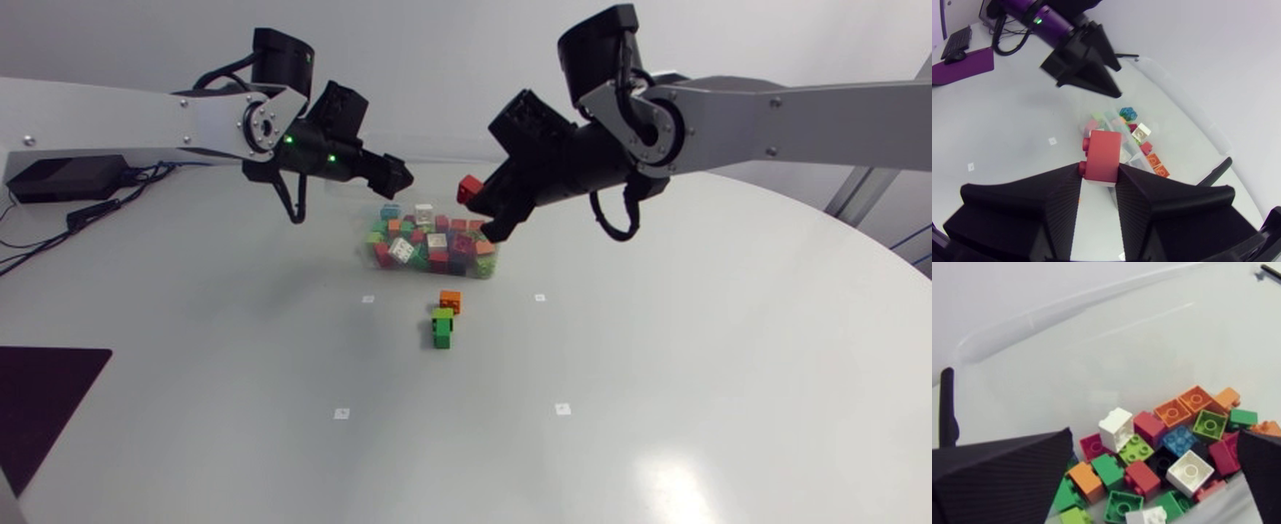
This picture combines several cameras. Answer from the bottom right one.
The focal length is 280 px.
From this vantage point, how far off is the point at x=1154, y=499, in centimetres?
26.1
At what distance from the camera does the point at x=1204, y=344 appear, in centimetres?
28.9
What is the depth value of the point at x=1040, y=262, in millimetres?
425
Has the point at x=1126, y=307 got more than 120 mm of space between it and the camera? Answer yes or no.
Yes.
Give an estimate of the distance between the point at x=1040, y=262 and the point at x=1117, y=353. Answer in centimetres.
28.6
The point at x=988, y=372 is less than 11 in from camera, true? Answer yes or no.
Yes.
